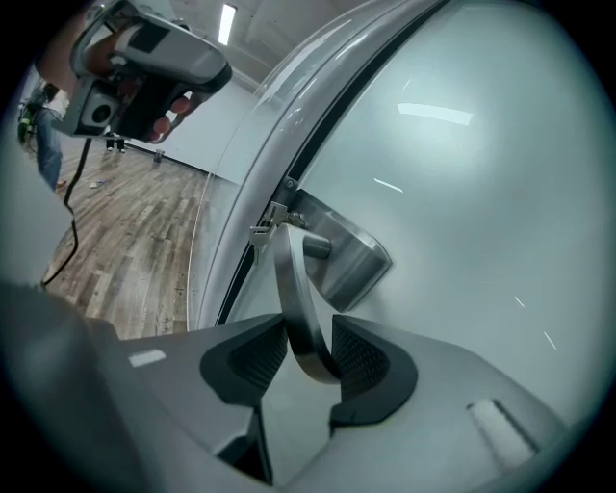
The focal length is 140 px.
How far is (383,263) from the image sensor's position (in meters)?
0.130

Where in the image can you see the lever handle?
(295,288)

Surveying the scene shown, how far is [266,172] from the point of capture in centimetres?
19.5

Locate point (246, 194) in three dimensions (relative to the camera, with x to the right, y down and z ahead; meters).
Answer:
(-0.095, -0.077, 0.206)

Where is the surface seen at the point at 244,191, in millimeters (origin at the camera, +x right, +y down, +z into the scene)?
(-99, -82, 206)

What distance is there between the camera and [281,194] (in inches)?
8.39

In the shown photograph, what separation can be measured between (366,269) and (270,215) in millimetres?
125

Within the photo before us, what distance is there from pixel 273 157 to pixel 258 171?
3.0 cm

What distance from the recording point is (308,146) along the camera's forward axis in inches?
7.56

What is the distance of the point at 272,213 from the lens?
175 mm

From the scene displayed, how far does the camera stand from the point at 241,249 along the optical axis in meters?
0.249

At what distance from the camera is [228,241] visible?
9.32 inches

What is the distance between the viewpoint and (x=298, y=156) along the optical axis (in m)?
0.196
